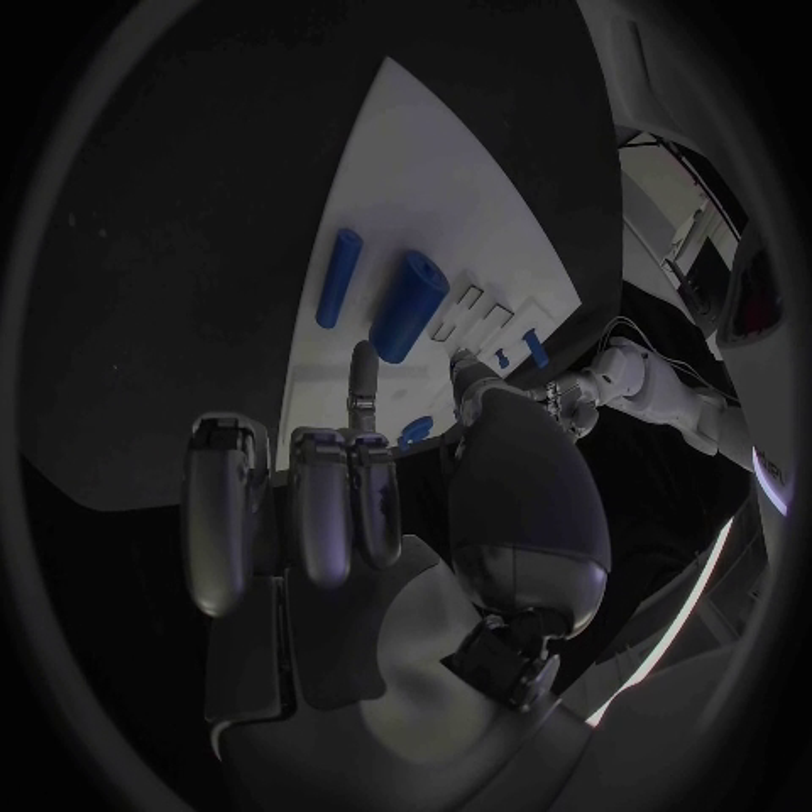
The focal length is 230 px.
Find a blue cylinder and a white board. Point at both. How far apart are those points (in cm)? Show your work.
Blue cylinder: at (347, 246), depth: about 8.9 cm
White board: at (422, 153), depth: about 7.3 cm
Difference in the image plane: about 4.3 cm
Depth difference = 8.9 - 7.3 = 1.6 cm
Straight-line distance = sqrt(difference in the image plane^2 + depth difference^2) = sqrt(4.3^2 + 1.6^2) = 4.6 cm
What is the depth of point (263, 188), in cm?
6.4
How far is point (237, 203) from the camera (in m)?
0.063
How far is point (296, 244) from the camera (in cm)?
9.0
